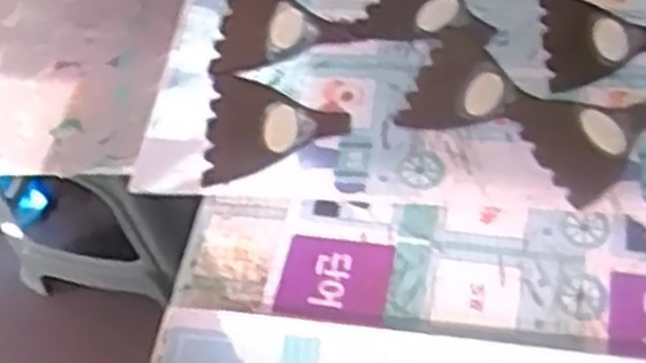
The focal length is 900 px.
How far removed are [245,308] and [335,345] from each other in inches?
3.11

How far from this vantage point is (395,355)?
2.109 ft

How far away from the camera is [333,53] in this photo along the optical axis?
0.87 meters

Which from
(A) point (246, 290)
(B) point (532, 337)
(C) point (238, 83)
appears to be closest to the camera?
(B) point (532, 337)

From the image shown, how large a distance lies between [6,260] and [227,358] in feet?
3.83

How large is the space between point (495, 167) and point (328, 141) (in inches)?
5.98

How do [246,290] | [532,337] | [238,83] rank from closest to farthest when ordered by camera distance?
[532,337] < [246,290] < [238,83]

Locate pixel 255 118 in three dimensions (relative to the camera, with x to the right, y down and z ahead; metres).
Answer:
(-0.059, -0.057, 0.828)

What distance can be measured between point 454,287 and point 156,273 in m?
0.85

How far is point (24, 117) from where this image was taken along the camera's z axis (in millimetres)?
1271

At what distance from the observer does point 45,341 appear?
1.66 metres

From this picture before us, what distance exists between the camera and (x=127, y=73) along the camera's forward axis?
1.31 m

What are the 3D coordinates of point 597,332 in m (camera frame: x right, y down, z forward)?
(0.206, 0.114, 0.653)

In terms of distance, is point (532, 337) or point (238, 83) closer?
point (532, 337)

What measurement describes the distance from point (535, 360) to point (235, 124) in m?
0.35

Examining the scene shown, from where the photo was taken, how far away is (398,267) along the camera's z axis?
0.71 m

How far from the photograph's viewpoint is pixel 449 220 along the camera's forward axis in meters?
0.73

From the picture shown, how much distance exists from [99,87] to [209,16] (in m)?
0.43

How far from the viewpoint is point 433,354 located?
635 millimetres

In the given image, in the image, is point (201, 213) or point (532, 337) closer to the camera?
point (532, 337)

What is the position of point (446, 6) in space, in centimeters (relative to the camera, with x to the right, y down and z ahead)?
(12.4, -17.6, 88.9)

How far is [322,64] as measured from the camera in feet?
2.83

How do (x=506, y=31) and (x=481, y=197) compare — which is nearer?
(x=481, y=197)
